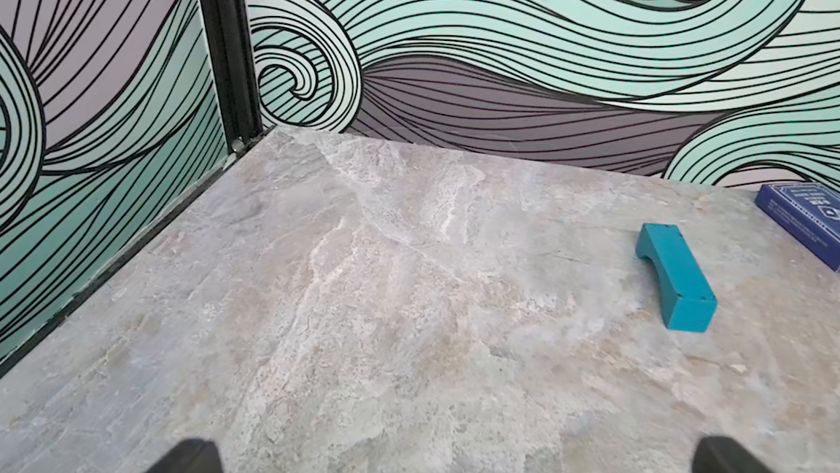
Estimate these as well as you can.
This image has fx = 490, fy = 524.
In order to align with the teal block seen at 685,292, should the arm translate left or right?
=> I'd say right.
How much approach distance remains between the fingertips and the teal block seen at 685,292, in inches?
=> Around 6.9 in to go.
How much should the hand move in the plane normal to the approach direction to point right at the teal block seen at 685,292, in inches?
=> Move the gripper 5.5 in right and 4.0 in down.
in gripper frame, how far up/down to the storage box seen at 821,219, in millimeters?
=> Move 108 mm down.
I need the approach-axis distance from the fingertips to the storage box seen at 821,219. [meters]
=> 0.269 m more.
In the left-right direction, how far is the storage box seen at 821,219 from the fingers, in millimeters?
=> Around 288 mm right.
